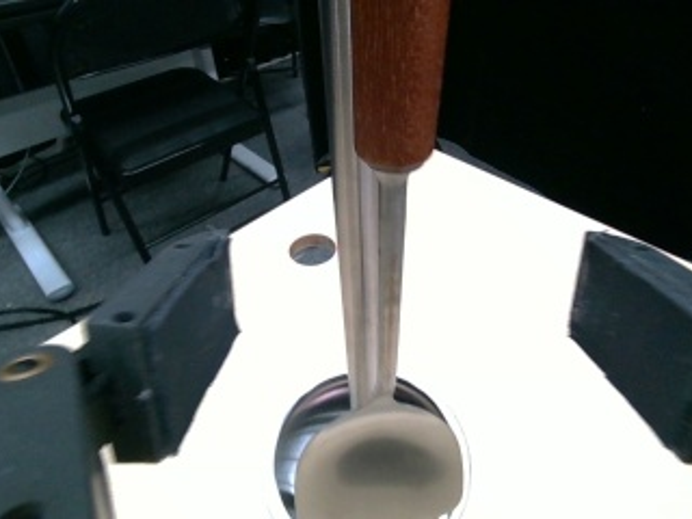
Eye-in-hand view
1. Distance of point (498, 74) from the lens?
39.2 in
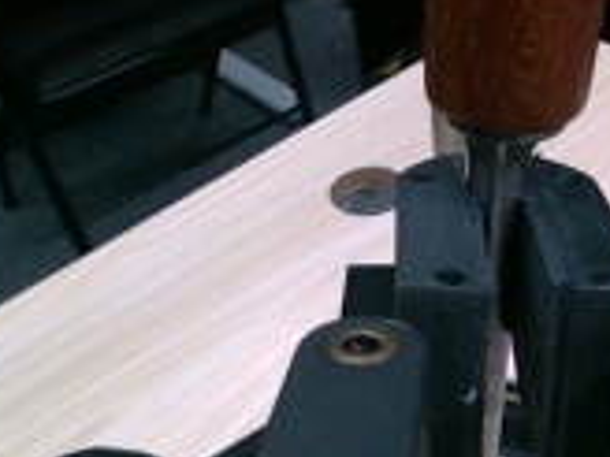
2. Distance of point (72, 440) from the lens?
16.0 in
